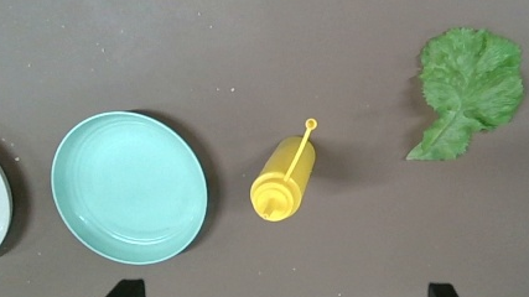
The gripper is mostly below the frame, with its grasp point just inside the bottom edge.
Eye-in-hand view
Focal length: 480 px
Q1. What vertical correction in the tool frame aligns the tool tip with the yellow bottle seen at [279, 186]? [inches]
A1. down by 1.2 in

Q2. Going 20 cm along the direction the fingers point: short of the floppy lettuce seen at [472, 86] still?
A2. yes

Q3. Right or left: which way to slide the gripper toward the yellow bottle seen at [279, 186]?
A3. left

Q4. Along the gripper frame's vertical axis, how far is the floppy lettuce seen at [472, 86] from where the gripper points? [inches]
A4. up by 2.1 in

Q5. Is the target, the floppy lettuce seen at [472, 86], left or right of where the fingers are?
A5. right

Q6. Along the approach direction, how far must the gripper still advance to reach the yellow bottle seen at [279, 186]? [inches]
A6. 10.5 in

